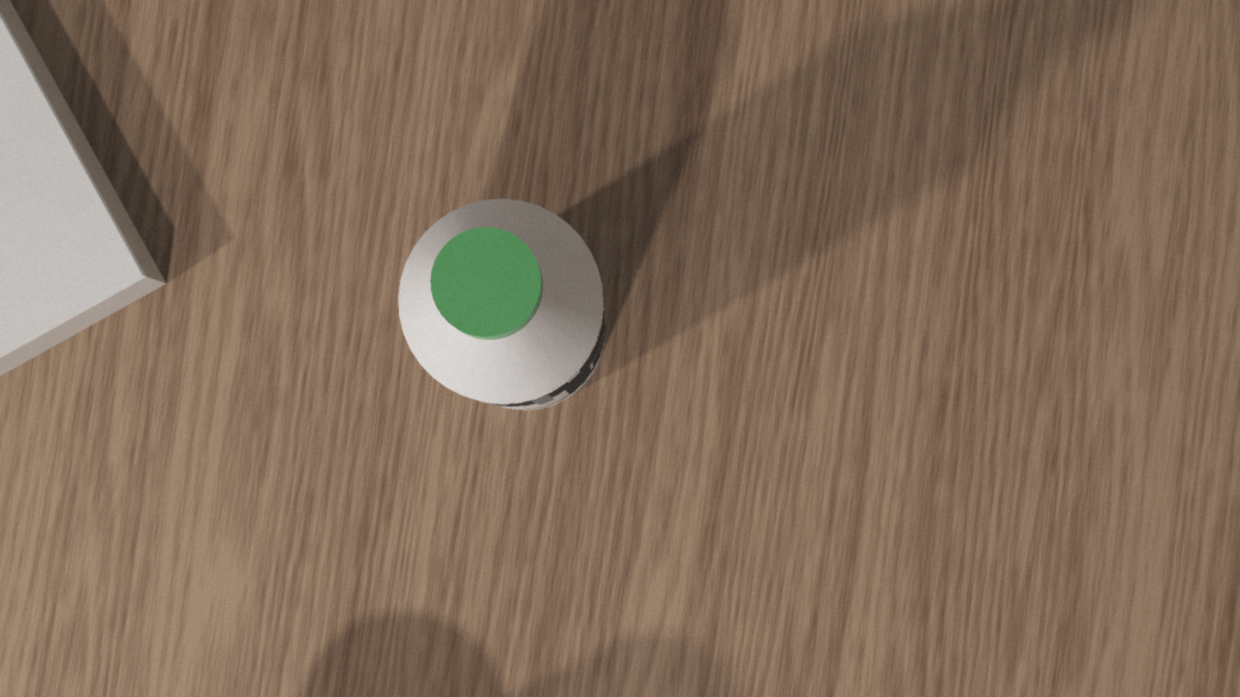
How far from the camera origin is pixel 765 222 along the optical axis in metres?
0.60

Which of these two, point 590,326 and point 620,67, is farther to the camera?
point 620,67

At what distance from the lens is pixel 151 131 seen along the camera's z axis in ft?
1.99

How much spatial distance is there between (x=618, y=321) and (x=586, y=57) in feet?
0.34

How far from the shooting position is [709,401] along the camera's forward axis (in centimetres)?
59.9

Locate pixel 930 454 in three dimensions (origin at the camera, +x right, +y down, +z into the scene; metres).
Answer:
(0.120, 0.041, 0.598)

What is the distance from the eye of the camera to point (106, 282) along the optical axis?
57.4 cm

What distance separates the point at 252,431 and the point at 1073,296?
0.32 metres

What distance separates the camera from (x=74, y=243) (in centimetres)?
57.5

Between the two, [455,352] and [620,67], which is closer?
[455,352]

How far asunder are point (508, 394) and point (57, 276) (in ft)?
0.69

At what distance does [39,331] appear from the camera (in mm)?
573

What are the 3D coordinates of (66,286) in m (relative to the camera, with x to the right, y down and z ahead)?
(-0.206, -0.023, 0.574)

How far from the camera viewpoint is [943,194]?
604 millimetres

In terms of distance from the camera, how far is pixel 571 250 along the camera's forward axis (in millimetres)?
464

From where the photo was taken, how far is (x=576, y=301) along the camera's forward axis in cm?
45.9

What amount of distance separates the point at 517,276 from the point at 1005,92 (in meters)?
0.27

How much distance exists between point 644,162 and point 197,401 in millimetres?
197

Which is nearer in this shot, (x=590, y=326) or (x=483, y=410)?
(x=590, y=326)

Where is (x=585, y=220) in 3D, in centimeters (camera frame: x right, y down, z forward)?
(-1.3, -5.0, 60.3)

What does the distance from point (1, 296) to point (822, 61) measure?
1.067 feet
